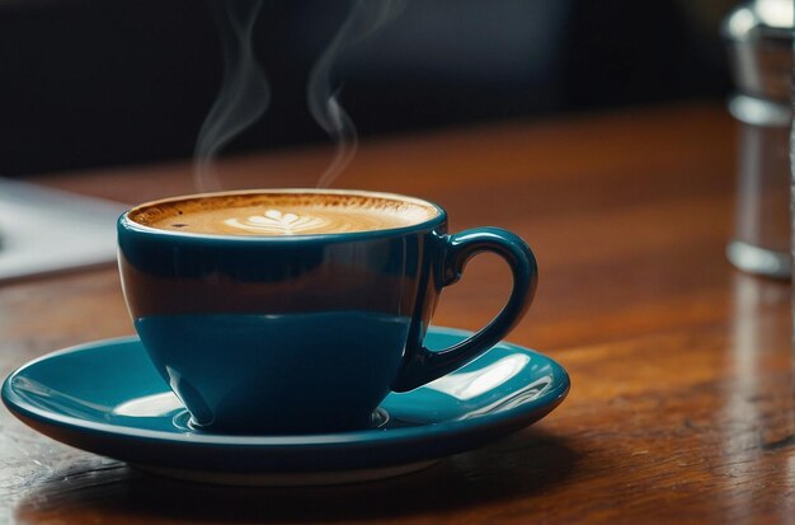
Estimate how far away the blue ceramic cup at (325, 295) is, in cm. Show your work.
Endpoints: (122, 289), (536, 289)
Actual size ≈ 11.4 cm
Size in the image = 536 - 122 = 414 px
Focal length ≈ 2370 px
Distance from the camera = focal length · actual size / size in the image = 2370 · 11.4 / 414 = 65.3 cm
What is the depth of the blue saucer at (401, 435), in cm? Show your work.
Endpoints: (0, 389), (566, 396)
Actual size ≈ 15.9 cm
Size in the image = √((566 - 0)² + (396 - 389)²) = 566 px
Distance from the camera = focal length · actual size / size in the image = 2370 · 15.9 / 566 = 66.6 cm
